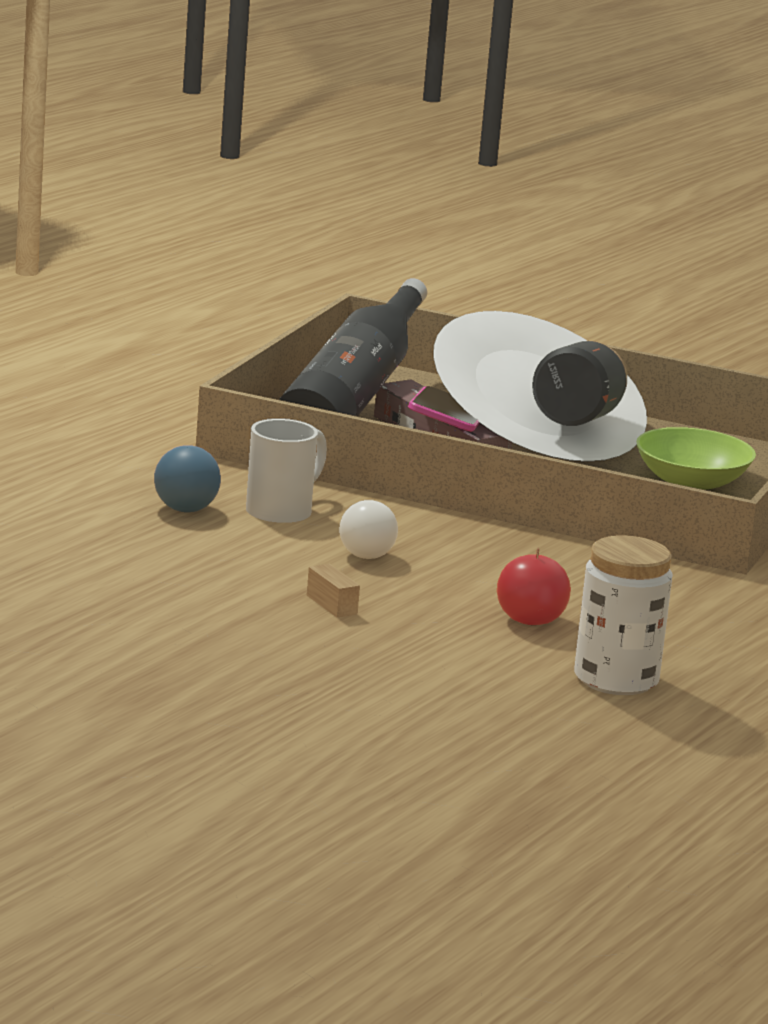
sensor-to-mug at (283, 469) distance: 3.01 m.
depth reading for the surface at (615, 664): 2.69 m.
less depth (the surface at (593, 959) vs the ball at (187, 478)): The surface at (593, 959).
